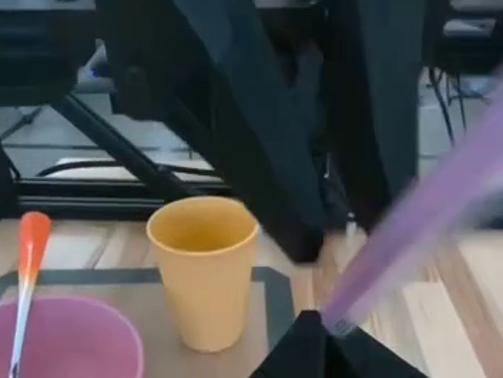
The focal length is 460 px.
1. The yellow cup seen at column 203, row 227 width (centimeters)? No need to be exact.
I'd put it at 7 cm.
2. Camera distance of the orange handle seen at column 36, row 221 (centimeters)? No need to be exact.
32 cm or so.
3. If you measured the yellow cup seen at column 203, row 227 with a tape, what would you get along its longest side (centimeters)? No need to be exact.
Estimated 12 cm.
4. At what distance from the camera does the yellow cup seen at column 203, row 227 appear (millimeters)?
The yellow cup seen at column 203, row 227 sits about 365 mm away.
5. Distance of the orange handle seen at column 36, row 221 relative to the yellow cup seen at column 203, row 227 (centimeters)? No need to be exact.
Around 12 cm, point to point.
